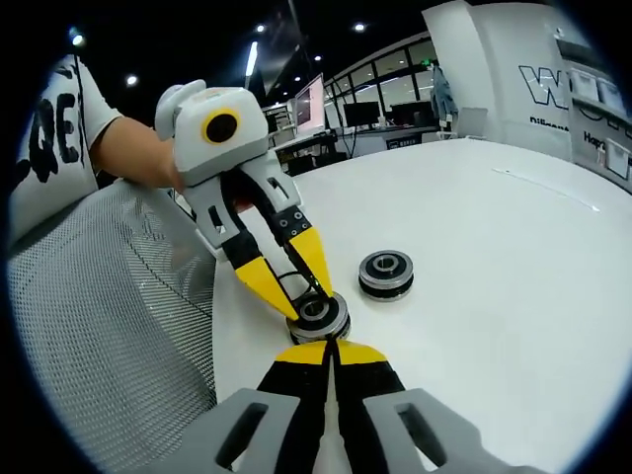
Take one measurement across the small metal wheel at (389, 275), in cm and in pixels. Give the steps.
Real size: about 4.0 cm
Edge pixels: (359, 275), (413, 275)
Size in pixels = 413 - 359 = 54 px
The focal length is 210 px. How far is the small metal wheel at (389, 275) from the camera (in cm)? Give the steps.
Distance = focal length * real size / size in pixels = 210 * 4.0 / 54 = 15.6 cm
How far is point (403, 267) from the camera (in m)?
0.15
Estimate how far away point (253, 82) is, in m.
2.85
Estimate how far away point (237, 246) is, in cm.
13.1
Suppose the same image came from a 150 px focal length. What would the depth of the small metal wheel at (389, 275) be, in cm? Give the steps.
Distance = focal length * real size / size in pixels = 150 * 4.0 / 54 = 11.1 cm
